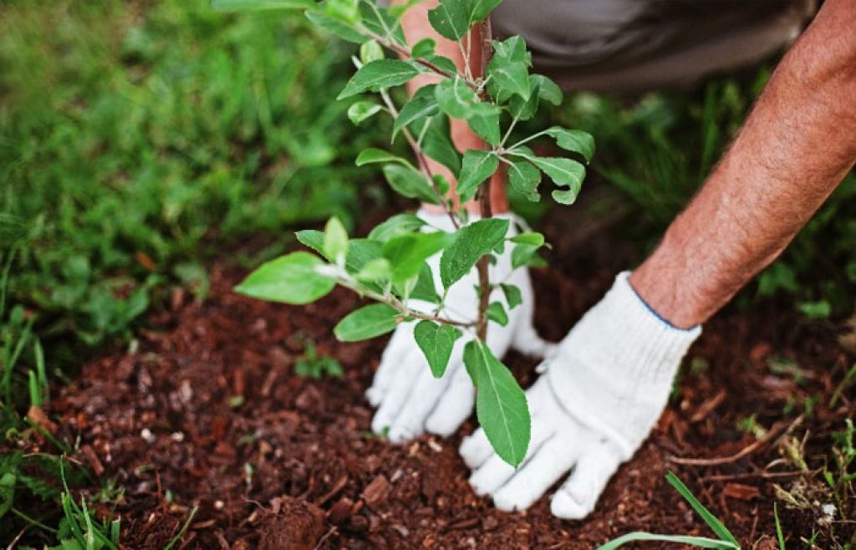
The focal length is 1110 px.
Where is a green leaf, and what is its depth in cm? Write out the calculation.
Pixel: (499, 404)
Endpoints: (476, 340), (521, 462)
Size in the image = sqrt((521 - 476)^2 + (462 - 340)^2) = 130 px
True size: about 8.6 cm
Distance from the camera = focal length * true size / size in the image = 1110 * 8.6 / 130 = 73.4 cm
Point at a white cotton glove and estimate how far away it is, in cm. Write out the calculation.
Pixel: (587, 407)
Endpoints: (506, 510), (657, 317)
Size in the image = sqrt((657 - 506)^2 + (510 - 317)^2) = 245 px
True size: about 19.2 cm
Distance from the camera = focal length * true size / size in the image = 1110 * 19.2 / 245 = 87.0 cm
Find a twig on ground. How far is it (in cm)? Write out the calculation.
Pixel: (747, 449)
Endpoints: (670, 461), (802, 418)
Size in the image = sqrt((802 - 670)^2 + (461 - 418)^2) = 139 px
True size: about 11.2 cm
Distance from the camera = focal length * true size / size in the image = 1110 * 11.2 / 139 = 89.4 cm
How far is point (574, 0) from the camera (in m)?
0.946
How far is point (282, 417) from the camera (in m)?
0.933
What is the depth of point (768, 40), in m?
1.068
